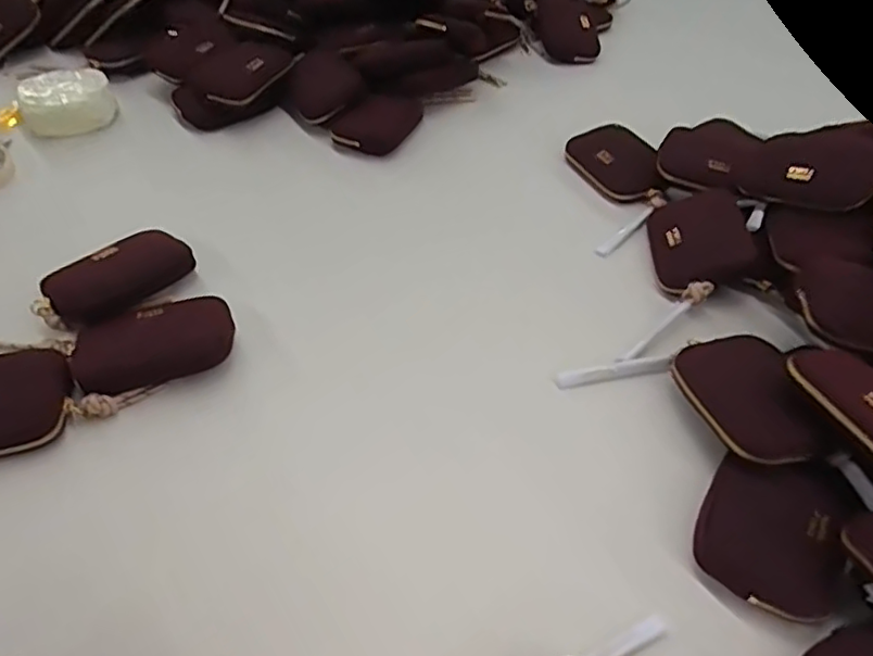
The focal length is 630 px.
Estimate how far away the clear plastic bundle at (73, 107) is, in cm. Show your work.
Opposite edges: (16, 103), (118, 103)
Real size ≈ 11.9 cm
Size in the image = 118 − 16 = 102 px
Depth = focal length × real size / size in the image = 630 × 11.9 / 102 = 73.5 cm
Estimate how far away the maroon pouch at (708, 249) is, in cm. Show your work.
Opposite edges: (652, 261), (753, 236)
Real size ≈ 9.8 cm
Size in the image = √((753 − 652)² + (261 − 236)²) = 104 px
Depth = focal length × real size / size in the image = 630 × 9.8 / 104 = 59.4 cm
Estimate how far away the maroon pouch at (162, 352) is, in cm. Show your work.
Opposite edges: (70, 370), (233, 320)
Real size ≈ 13.7 cm
Size in the image = √((233 − 70)² + (370 − 320)²) = 170 px
Depth = focal length × real size / size in the image = 630 × 13.7 / 170 = 50.8 cm
